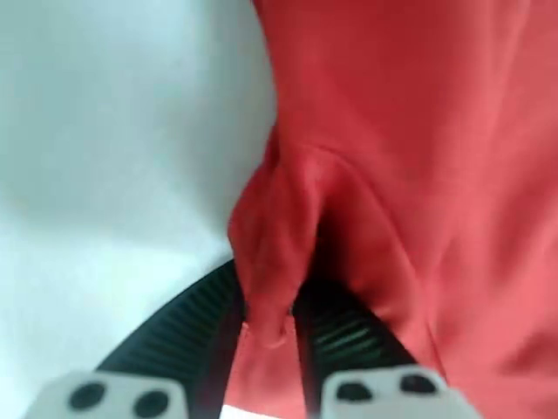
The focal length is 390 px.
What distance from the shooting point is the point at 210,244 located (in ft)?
0.382

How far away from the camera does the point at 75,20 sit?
0.089 meters

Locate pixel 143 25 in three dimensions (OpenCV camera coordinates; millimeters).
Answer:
(-33, -41, 89)

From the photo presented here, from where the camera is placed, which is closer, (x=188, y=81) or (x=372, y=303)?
(x=188, y=81)

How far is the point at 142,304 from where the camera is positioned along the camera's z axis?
5.13 inches

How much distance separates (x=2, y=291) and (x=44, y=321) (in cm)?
1.7

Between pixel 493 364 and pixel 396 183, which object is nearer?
pixel 396 183

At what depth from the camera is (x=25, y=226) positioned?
0.118m

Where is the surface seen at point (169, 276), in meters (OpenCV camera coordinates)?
(-0.037, 0.021, 0.124)

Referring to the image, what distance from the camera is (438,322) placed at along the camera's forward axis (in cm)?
13.3

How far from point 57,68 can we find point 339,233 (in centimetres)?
8.4

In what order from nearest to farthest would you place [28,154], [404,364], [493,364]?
[404,364] → [28,154] → [493,364]

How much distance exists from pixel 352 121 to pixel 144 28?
5.4 centimetres

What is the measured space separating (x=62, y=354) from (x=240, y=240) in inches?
3.42

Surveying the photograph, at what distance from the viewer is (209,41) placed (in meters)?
0.090

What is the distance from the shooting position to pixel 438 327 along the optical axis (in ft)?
0.439

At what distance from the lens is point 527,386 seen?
145 mm

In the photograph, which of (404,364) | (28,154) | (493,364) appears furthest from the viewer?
(493,364)

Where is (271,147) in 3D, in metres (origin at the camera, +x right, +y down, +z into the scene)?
(-0.004, -0.016, 0.102)

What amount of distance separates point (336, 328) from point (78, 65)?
89 mm

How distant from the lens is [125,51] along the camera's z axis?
0.092 meters

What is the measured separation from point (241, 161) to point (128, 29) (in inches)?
1.55

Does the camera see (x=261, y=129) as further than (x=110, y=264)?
No
